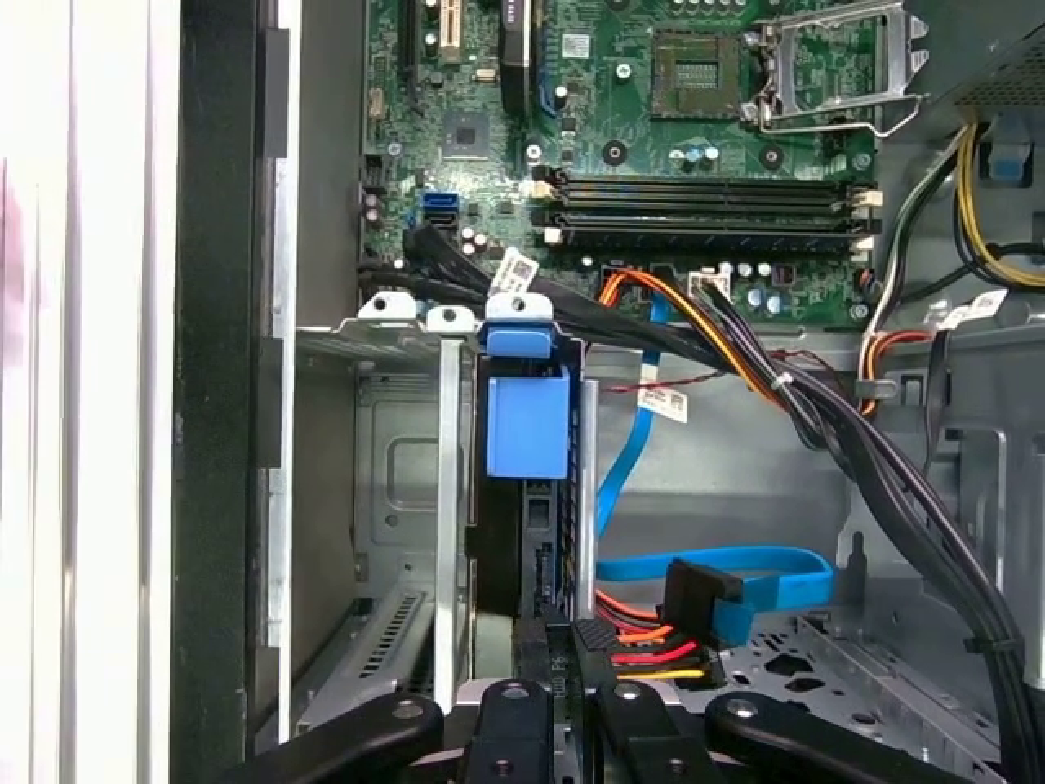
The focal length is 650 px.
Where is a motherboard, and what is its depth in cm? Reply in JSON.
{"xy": [593, 138], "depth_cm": 30.9}
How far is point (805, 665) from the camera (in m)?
0.28
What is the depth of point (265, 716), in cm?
16.0
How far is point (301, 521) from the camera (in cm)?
22.2
